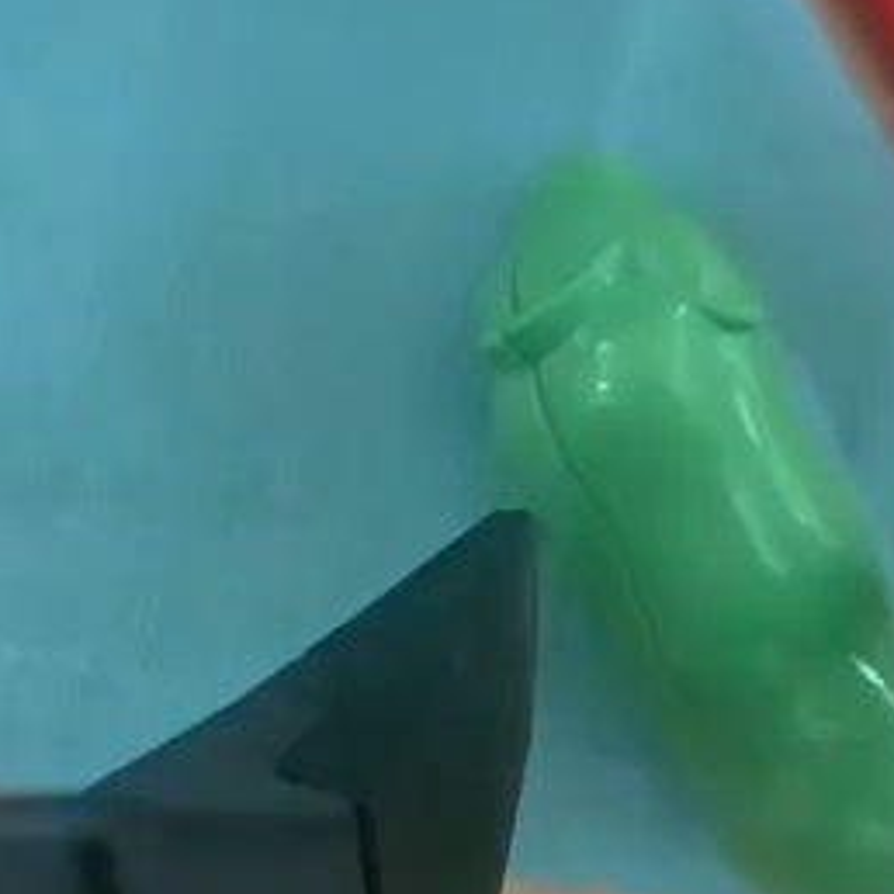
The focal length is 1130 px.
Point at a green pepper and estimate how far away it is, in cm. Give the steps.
Location: (719, 580)
Opposite edges: (589, 610), (851, 483)
Size in the image = sqrt((851 - 589)**2 + (610 - 483)**2) = 291 px
True size ~ 3.1 cm
Distance = focal length * true size / size in the image = 1130 * 3.1 / 291 = 12.0 cm
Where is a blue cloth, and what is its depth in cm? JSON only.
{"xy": [19, 285], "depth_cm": 12.0}
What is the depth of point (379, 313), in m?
0.128
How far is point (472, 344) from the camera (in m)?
0.130
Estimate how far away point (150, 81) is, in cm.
12.3
